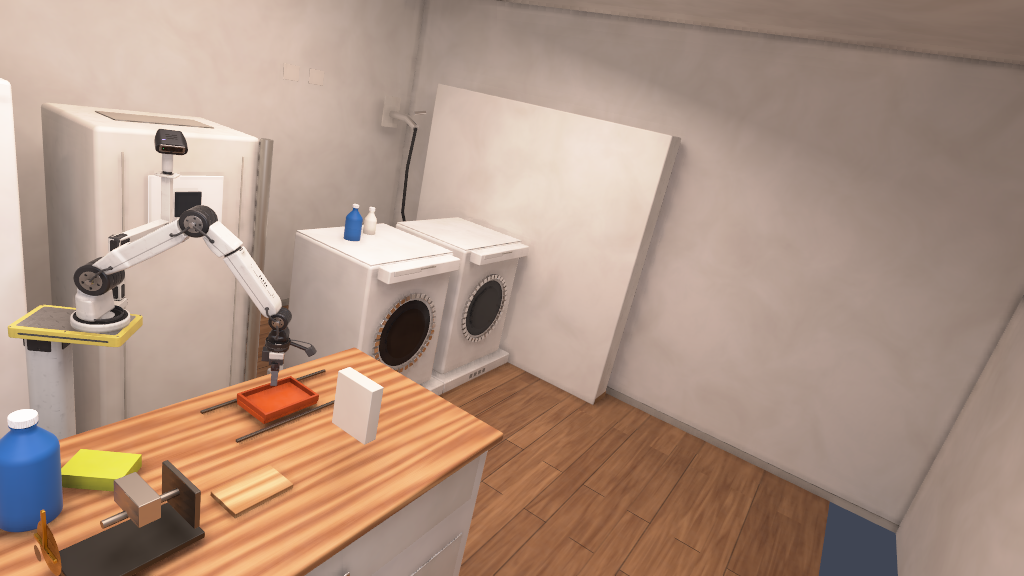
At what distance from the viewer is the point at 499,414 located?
3483 mm

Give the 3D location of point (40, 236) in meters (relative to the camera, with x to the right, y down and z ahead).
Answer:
(-2.441, -0.267, 2.870)

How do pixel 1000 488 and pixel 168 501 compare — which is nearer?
pixel 168 501

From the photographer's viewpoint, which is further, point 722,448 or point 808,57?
point 722,448

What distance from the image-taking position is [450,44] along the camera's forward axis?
4345mm

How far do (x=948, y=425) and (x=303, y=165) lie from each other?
14.152 feet

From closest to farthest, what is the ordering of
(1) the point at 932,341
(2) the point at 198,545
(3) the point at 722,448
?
(2) the point at 198,545
(1) the point at 932,341
(3) the point at 722,448

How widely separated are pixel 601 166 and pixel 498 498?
6.832 feet

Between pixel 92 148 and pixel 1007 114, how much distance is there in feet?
12.74

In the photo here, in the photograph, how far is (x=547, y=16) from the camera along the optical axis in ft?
12.69

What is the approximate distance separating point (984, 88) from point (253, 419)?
349.5 centimetres

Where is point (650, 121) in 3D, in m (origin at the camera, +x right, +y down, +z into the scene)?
(0.897, -1.079, 3.592)

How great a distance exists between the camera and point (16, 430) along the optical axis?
1050mm

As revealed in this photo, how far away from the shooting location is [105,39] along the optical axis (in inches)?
110.54

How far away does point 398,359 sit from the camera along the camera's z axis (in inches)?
124.04

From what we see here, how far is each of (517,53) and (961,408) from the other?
3.49 m

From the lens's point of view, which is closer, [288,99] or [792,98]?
[792,98]

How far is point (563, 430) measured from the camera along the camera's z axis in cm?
346.6

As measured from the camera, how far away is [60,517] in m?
1.15

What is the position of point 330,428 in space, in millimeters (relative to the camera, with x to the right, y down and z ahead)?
(-528, 408, 1612)

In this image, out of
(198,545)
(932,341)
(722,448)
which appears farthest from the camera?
(722,448)

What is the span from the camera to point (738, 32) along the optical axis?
3234mm

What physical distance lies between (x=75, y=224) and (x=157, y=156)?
39.5 cm
